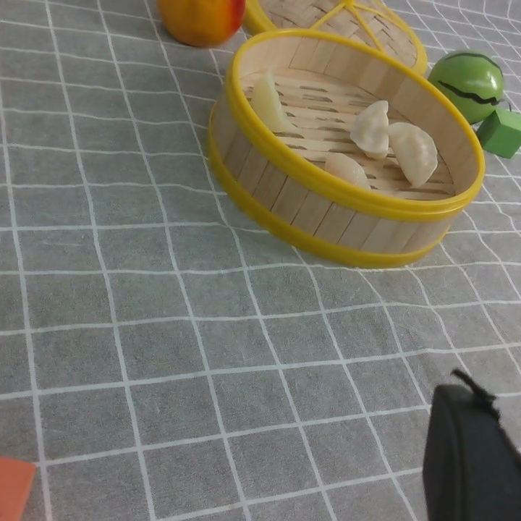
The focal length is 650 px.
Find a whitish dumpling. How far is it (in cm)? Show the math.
Location: (411, 142)
Opposite edges: (401, 122), (428, 179)
Apparent size = √((428 - 401)² + (179 - 122)²) = 63 px
Physical size ≈ 5.3 cm
Depth = focal length · physical size / apparent size = 650 · 5.3 / 63 = 54.7 cm
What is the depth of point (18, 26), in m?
0.555
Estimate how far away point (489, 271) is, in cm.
57.4
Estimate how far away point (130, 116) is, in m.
0.529
